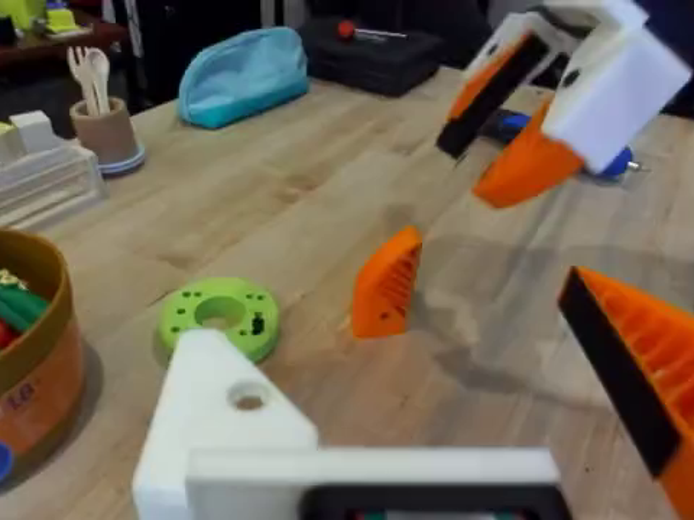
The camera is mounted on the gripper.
- Find the depth of the spot at 649,146.
- 72.5cm
- Tell me the distance from the viewpoint to the spot at 116,237.
- 48.2cm
- If you stretched a string from the spot at 628,233 straight to the spot at 622,185, how long would it be?
- 10.6cm
